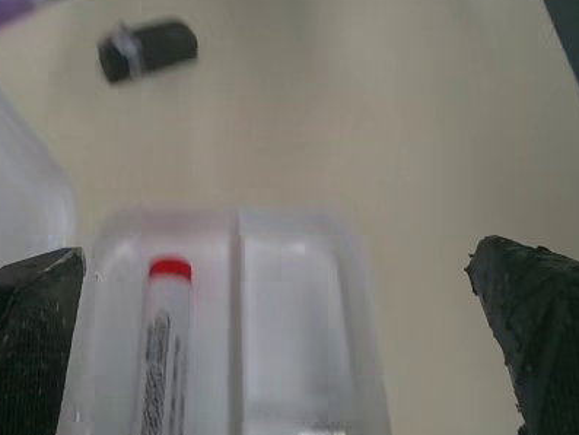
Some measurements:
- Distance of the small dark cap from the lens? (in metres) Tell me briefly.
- Approximately 0.227 meters.
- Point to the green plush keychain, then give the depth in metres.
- The camera can't see the green plush keychain from here.
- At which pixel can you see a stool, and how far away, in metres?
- I can't answer that: there isn't a stool in the photo.
